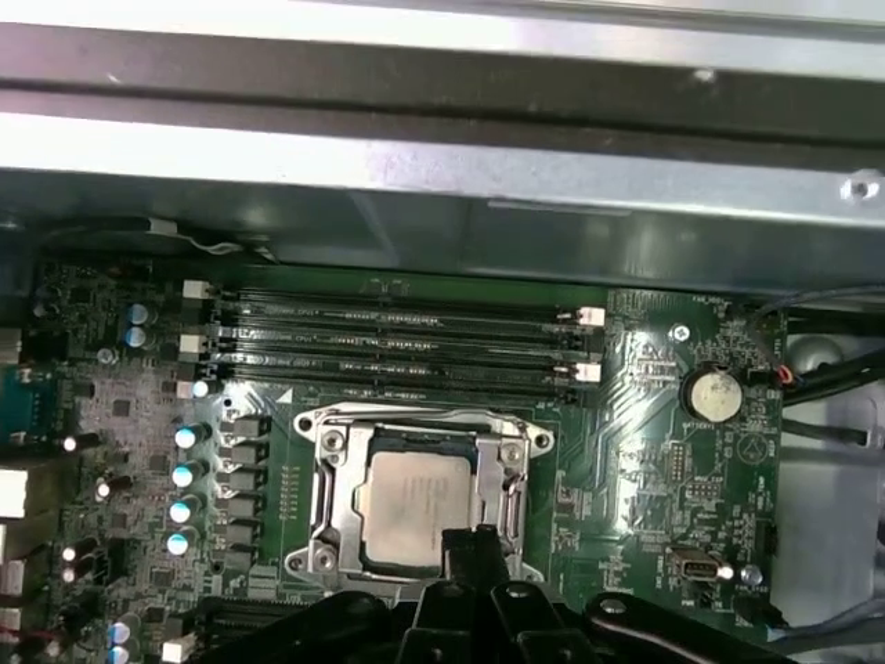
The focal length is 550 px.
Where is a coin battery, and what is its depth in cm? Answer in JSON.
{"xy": [714, 393], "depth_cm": 21.3}
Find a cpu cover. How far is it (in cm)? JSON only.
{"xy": [513, 446], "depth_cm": 21.1}
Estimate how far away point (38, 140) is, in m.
0.070
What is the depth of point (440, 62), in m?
0.069
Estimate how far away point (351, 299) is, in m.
0.217
